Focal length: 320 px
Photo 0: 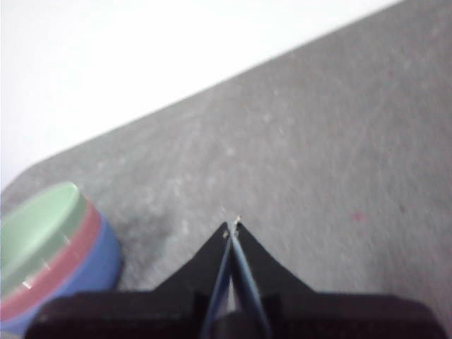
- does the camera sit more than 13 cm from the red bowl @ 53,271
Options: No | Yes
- Yes
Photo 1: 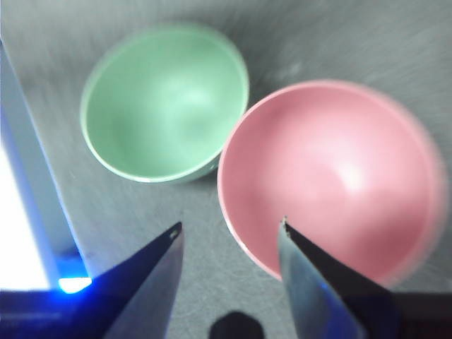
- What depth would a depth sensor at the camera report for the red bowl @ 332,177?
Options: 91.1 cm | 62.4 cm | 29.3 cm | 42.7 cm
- 29.3 cm
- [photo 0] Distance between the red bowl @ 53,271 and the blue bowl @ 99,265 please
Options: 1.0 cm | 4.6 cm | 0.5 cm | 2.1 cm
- 4.6 cm
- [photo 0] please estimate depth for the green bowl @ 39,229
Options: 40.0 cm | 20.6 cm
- 40.0 cm
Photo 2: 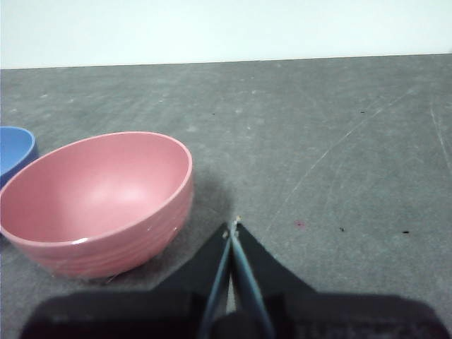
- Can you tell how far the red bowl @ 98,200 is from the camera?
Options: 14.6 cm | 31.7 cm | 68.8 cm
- 31.7 cm
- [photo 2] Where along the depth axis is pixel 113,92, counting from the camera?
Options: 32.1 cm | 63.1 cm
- 63.1 cm
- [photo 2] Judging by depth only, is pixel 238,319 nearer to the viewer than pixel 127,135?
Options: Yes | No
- Yes
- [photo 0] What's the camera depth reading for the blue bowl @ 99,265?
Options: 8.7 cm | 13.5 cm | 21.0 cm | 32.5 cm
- 32.5 cm
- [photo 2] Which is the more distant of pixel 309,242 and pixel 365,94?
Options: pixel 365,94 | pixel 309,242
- pixel 365,94
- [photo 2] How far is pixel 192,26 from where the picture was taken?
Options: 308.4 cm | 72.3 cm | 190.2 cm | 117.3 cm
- 72.3 cm
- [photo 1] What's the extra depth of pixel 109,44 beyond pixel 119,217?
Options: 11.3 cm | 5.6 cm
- 5.6 cm
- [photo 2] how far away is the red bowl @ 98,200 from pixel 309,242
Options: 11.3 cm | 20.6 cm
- 20.6 cm
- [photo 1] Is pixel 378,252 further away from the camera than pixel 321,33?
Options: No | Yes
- No
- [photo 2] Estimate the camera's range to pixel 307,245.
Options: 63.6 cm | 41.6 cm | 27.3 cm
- 27.3 cm
